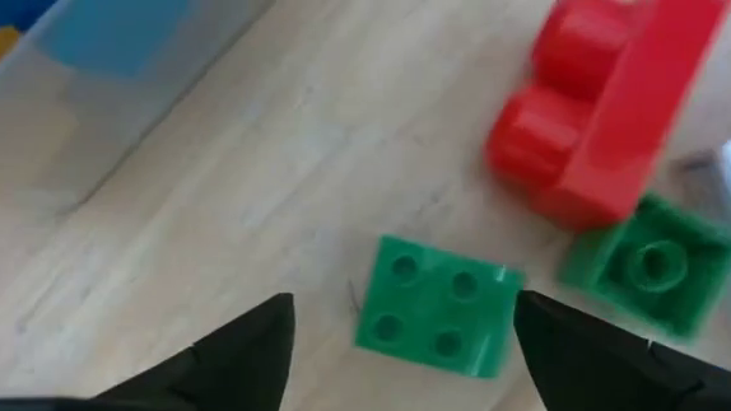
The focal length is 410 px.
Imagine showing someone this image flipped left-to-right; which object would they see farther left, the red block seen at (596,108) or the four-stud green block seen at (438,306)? the red block
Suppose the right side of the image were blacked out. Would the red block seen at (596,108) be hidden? yes
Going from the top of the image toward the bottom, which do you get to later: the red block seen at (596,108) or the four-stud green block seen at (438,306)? the four-stud green block
